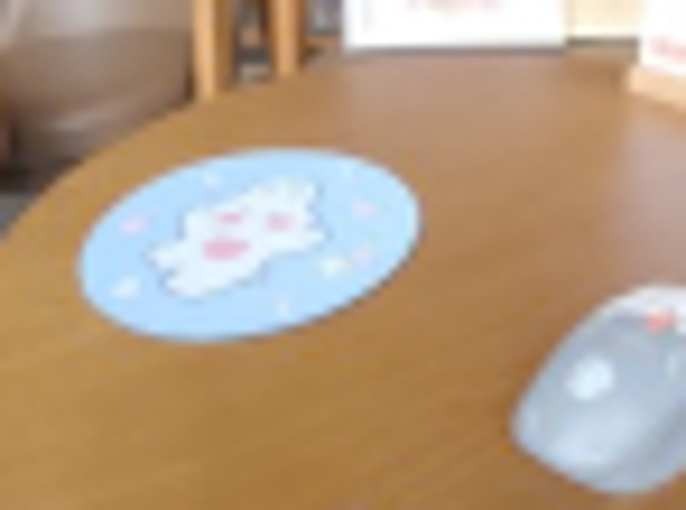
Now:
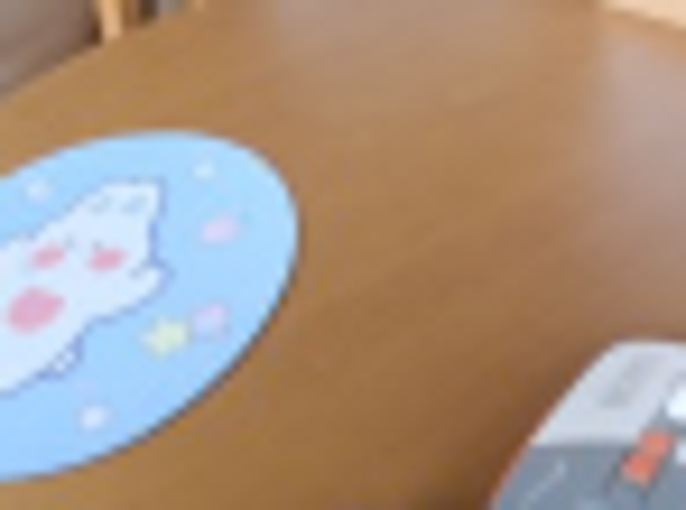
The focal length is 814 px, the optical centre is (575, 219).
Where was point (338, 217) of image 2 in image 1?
[447, 209]
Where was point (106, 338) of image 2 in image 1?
[286, 265]
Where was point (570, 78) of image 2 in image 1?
[604, 138]
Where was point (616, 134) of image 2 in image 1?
[636, 173]
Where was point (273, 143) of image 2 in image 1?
[393, 162]
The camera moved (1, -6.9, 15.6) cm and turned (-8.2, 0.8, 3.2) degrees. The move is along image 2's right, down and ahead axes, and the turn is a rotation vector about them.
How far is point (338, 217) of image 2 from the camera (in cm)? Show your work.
Match in image 1: (447, 209)
Lens distortion: too large to triangulate
Estimated depth ≈ 31.5 cm
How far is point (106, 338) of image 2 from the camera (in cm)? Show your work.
Match in image 1: (286, 265)
Lens distortion: too large to triangulate
Estimated depth ≈ 25.6 cm
